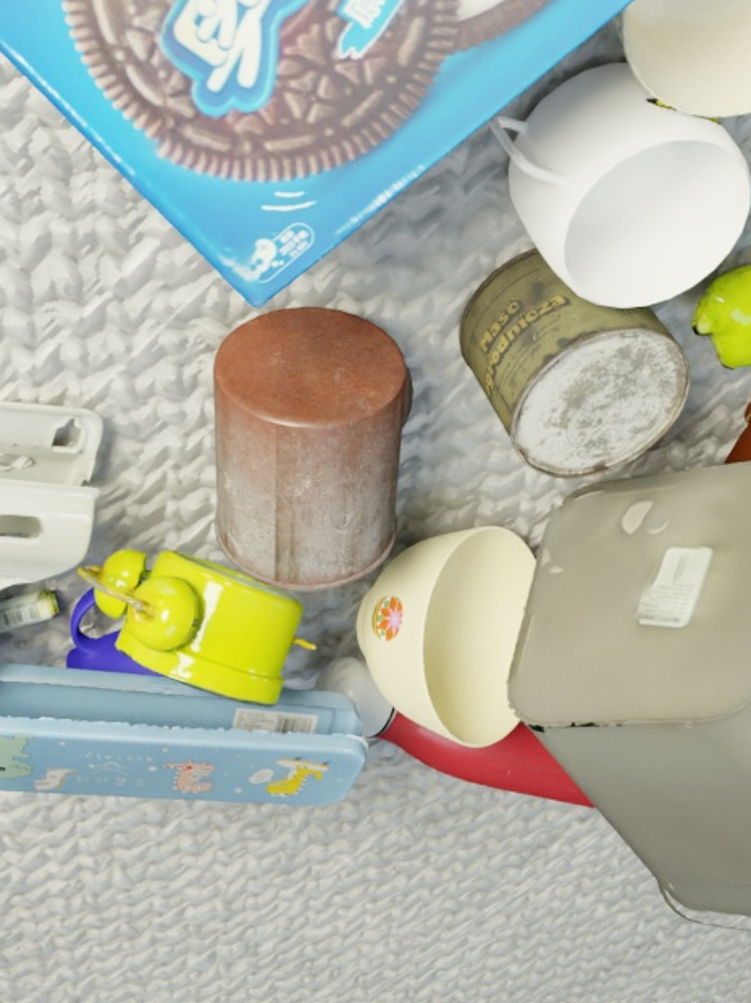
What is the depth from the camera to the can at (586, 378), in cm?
71.4
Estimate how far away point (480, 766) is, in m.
0.866
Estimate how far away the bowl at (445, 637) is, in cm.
81.8
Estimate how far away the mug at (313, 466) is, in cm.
70.5
